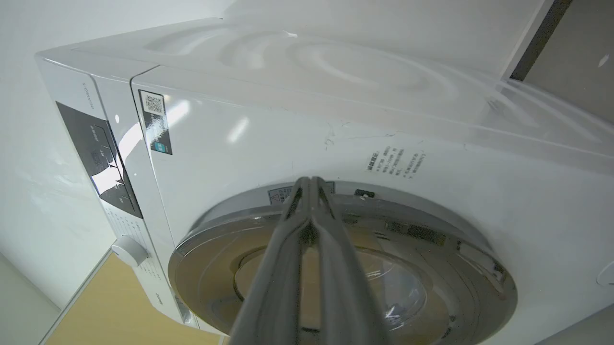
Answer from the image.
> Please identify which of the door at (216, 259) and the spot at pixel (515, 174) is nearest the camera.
the spot at pixel (515, 174)
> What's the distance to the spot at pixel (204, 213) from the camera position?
29.3 cm
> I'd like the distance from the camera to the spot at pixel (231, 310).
40.6 cm
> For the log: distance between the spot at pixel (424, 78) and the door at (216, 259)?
42.6 cm
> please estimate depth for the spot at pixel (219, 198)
27.0 cm
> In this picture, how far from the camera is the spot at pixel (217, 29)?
46.1 cm
